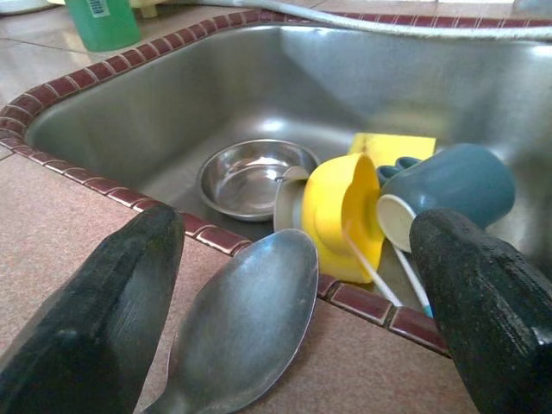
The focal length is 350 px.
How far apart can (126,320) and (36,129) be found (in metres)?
0.27

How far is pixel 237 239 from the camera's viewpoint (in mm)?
141

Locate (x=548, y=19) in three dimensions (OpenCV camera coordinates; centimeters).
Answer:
(24.0, -16.1, 30.3)

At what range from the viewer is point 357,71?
1.284ft

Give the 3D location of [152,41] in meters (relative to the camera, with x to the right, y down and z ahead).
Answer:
(-0.132, -0.172, 0.369)

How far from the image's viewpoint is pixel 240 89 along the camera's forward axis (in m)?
0.46

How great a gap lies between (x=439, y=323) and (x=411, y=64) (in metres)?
0.33

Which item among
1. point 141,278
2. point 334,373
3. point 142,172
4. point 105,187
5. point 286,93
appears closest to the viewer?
point 141,278

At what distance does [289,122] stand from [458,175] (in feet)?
0.80

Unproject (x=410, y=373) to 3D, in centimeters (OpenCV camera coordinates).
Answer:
(3.6, 4.6, 9.1)

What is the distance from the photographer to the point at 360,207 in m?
0.28

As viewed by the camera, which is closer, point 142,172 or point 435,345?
point 435,345

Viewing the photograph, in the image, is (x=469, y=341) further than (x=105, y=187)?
No

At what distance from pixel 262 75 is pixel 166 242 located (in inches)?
15.95

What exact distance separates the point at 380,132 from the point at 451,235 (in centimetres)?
36.2

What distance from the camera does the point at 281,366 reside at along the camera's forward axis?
0.09 meters

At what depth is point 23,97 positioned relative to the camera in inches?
10.94

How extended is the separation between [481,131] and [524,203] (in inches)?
3.43

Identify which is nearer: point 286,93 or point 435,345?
point 435,345

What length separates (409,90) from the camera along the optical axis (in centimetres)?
37.1

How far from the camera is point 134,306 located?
6.7 centimetres

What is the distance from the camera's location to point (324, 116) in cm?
45.0

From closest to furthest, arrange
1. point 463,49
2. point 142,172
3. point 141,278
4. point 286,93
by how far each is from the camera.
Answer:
point 141,278
point 463,49
point 142,172
point 286,93
